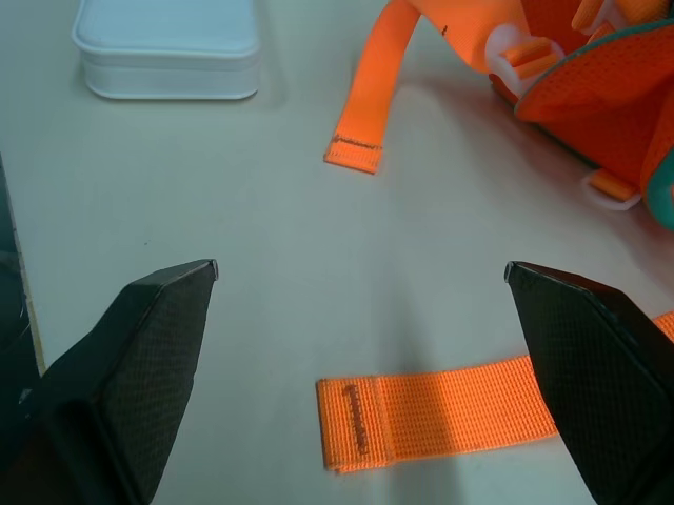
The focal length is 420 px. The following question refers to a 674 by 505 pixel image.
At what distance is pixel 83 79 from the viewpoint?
202mm

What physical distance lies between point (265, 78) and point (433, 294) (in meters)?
0.145

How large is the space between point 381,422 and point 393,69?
6.96 inches

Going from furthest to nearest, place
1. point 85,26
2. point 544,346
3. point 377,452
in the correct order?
point 85,26
point 377,452
point 544,346

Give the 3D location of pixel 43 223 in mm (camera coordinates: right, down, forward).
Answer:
(-109, -11, 155)

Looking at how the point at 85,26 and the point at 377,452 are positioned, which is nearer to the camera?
the point at 377,452

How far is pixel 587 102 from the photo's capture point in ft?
0.603

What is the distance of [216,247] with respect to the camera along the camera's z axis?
160 mm

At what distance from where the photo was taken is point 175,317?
7.6 centimetres

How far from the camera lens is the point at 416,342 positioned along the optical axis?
0.151 m

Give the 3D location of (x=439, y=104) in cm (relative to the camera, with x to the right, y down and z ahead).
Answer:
(6.1, -8.4, 23.4)

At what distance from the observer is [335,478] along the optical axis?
0.396 feet

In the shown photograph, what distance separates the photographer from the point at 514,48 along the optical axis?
7.56 inches

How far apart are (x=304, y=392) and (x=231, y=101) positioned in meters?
0.149

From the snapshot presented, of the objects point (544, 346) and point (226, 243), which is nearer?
point (544, 346)

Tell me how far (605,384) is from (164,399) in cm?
7.3

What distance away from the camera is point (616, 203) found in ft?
0.673

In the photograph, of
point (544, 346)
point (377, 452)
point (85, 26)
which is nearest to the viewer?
point (544, 346)

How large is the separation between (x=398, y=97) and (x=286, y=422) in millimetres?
181

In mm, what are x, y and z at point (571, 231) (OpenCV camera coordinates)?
(115, -10, 198)

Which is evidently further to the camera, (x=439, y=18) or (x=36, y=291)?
(x=439, y=18)

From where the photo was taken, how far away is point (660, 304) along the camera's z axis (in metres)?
0.181

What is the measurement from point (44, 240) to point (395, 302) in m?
0.133
